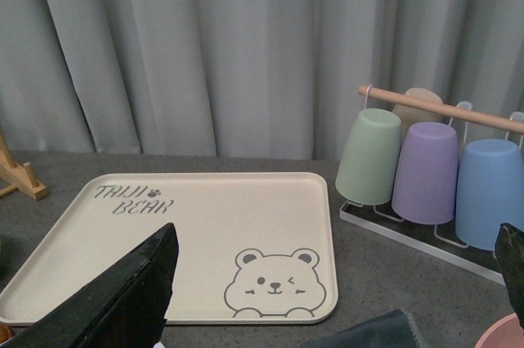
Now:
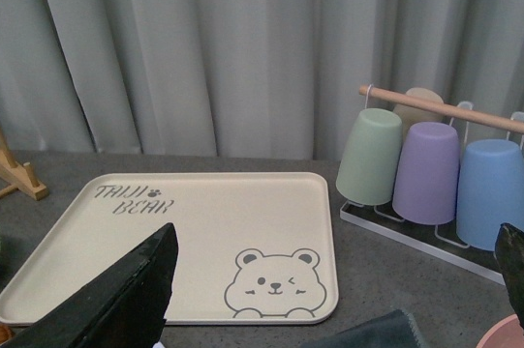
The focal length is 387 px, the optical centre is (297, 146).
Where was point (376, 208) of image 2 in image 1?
[375, 208]
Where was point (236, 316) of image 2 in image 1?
[236, 316]
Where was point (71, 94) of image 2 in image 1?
[70, 94]
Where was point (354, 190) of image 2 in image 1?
[354, 190]
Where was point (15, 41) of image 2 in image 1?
[14, 41]
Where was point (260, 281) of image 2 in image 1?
[259, 281]
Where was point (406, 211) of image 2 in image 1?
[405, 211]
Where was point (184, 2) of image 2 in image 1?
[184, 2]
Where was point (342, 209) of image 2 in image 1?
[341, 209]
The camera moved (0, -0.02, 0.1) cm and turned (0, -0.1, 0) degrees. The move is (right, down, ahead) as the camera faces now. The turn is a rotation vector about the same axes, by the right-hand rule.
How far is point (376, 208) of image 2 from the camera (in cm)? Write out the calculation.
In image 1: (375, 208)
Lens distortion: small
With the camera's turn undone = (375, 208) rotated by (0, 0.1, 0) degrees = (376, 208)
Parallax in x = 376 - 376 = 0 px, too small to triangulate
Depth by eye ≈ 53.9 cm
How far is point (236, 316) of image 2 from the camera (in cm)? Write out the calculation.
In image 1: (236, 316)
Lens distortion: small
With the camera's turn undone = (236, 316) rotated by (0, 0.1, 0) degrees = (237, 316)
Parallax in x = 237 - 236 = 1 px, too small to triangulate
Depth by eye ≈ 40.7 cm
